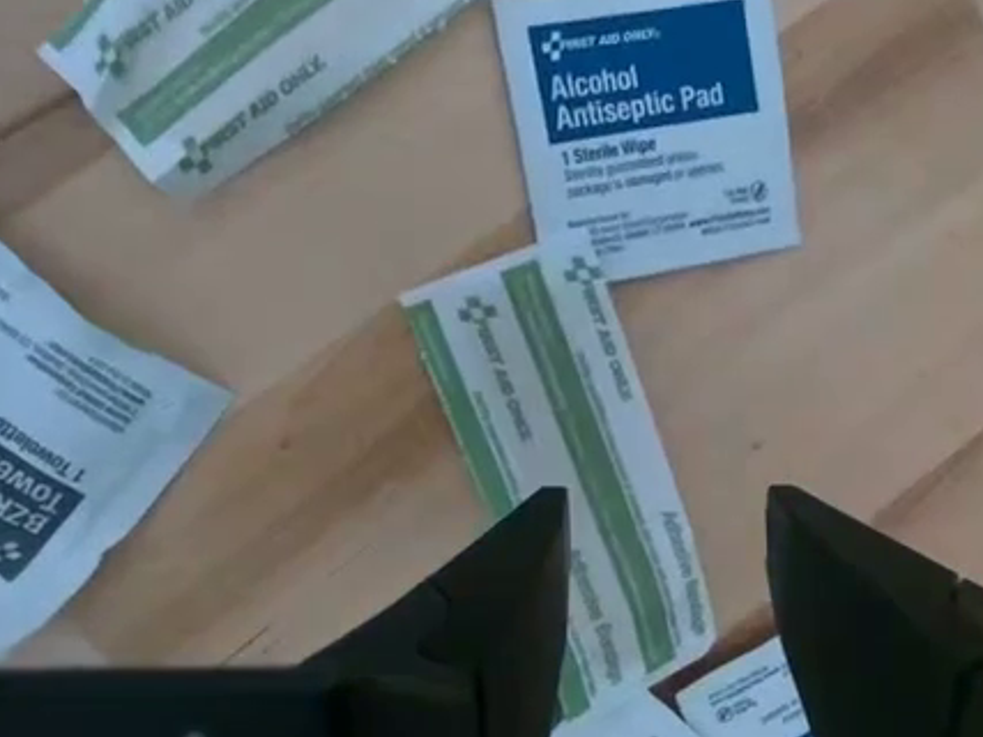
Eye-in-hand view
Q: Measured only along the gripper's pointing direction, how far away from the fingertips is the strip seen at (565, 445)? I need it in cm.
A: about 3.1 cm
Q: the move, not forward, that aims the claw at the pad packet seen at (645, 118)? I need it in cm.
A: left 0.3 cm / up 5.7 cm
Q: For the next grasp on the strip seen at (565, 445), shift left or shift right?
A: left
